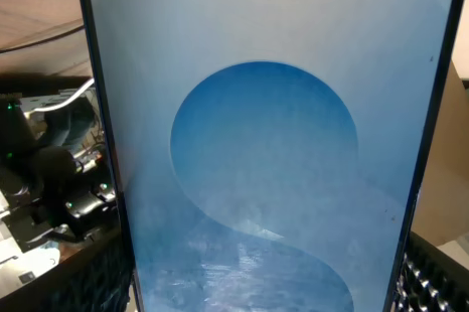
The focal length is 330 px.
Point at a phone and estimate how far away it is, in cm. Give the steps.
Pixel: (271, 51)
Edges: (106, 130), (432, 130)
Span in pixels = 432 − 106 = 326 px
Real span ≈ 7.5 cm
Distance from the camera = focal length × real span / span in pixels = 330 × 7.5 / 326 = 7.6 cm
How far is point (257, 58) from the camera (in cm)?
7.0
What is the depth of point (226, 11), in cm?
6.7
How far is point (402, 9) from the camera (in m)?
0.065
